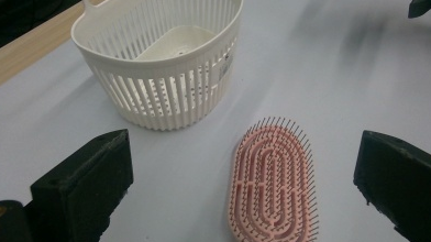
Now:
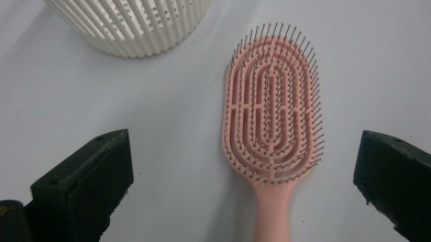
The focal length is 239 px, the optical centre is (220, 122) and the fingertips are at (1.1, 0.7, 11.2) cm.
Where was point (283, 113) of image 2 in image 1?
[282, 193]
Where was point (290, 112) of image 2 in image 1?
[289, 192]
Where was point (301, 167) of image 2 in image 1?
out of view
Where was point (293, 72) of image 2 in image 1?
[291, 157]
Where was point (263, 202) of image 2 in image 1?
out of view
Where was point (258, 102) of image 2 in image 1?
[262, 181]
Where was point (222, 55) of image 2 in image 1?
[231, 137]
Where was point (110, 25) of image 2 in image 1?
[137, 101]
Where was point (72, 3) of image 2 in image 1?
[111, 79]
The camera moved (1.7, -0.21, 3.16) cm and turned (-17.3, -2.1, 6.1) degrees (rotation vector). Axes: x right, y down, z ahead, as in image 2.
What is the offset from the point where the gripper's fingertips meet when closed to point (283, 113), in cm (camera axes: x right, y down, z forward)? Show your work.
Same point in image 1: (282, 193)
Lens distortion: small
Corrected for the turn = (282, 193) rotated by (17.3, 2.1, -6.1) degrees = (292, 112)
Parallax in x = 292 - 283 = 9 px, too small to triangulate
Depth ≈ 18.4 cm
Right of the camera = (x - centre x) · depth / focal length = (283 - 220) · 18.4 / 239 = 4.9 cm
Down from the camera = (y - centre y) · depth / focal length = (113 - 122) · 18.4 / 239 = -0.7 cm
From the fingertips = (right, down, depth) - fingertips = (4.9, -0.7, 18.4) - (1.1, 0.7, 11.2) = (3.8, -1.4, 7.2) cm
Would the fingertips close on that exact spot? no
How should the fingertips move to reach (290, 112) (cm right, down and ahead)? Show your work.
Same point in image 1: (289, 192)
Lens distortion: small
Corrected for the turn = (289, 192) rotated by (17.3, 2.1, -6.1) degrees = (299, 111)
Parallax in x = 299 - 290 = 9 px, too small to triangulate
Depth ≈ 18.3 cm
Right of the camera = (x - centre x) · depth / focal length = (290 - 220) · 18.3 / 239 = 5.4 cm
Down from the camera = (y - centre y) · depth / focal length = (112 - 122) · 18.3 / 239 = -0.8 cm
From the fingertips = (right, down, depth) - fingertips = (5.4, -0.8, 18.3) - (1.1, 0.7, 11.2) = (4.3, -1.5, 7.1) cm
Would the fingertips close on that exact spot? no
